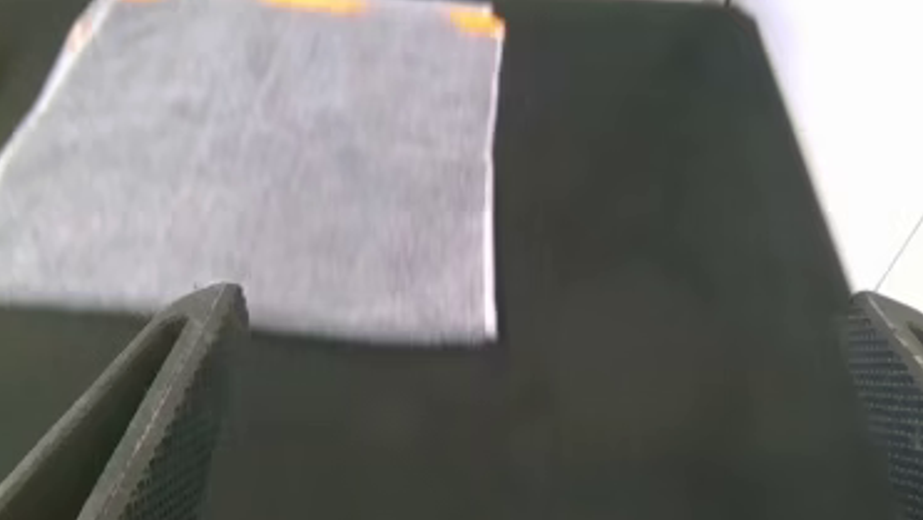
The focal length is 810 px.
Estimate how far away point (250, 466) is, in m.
0.404
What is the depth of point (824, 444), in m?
0.428
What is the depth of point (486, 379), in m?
0.445
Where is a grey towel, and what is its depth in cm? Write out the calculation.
Pixel: (250, 150)
Edges: (18, 132), (488, 178)
Size in pixels = sqrt((488 - 18)**2 + (178 - 132)**2) = 472 px
Real size ~ 31.7 cm
Distance = focal length * real size / size in pixels = 810 * 31.7 / 472 = 54.4 cm
